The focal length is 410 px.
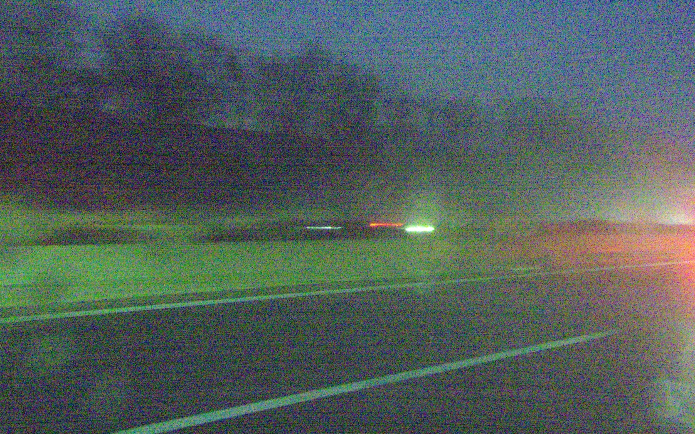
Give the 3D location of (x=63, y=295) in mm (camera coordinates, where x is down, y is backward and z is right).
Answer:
(1254, -6905, -4706)

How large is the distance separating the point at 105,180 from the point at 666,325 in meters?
34.3

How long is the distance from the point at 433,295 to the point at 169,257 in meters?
5.00

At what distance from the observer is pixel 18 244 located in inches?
271

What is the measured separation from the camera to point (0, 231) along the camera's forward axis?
6.96 meters

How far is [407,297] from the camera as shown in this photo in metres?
7.19

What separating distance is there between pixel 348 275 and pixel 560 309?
4.47 metres

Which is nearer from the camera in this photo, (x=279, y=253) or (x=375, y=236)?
(x=279, y=253)

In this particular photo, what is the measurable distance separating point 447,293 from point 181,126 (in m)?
44.7

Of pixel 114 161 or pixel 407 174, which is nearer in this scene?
pixel 114 161

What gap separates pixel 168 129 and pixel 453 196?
33508 mm

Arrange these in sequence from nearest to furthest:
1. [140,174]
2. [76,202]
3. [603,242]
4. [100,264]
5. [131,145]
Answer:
[100,264]
[603,242]
[76,202]
[140,174]
[131,145]

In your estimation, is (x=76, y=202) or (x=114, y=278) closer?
(x=114, y=278)

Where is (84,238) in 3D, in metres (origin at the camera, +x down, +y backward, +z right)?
(0.37, -7.56, -4.77)

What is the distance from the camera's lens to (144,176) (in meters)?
33.6

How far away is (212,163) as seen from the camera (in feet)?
118

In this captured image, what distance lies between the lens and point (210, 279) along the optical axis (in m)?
8.04

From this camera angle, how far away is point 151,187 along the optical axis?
36.7m

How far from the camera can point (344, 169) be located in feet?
135

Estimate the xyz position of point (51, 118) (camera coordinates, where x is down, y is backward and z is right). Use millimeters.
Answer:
(-9361, -41101, -29165)

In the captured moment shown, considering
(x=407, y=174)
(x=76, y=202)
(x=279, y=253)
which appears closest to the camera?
(x=279, y=253)

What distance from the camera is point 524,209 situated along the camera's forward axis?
2081 inches

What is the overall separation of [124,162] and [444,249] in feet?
97.4
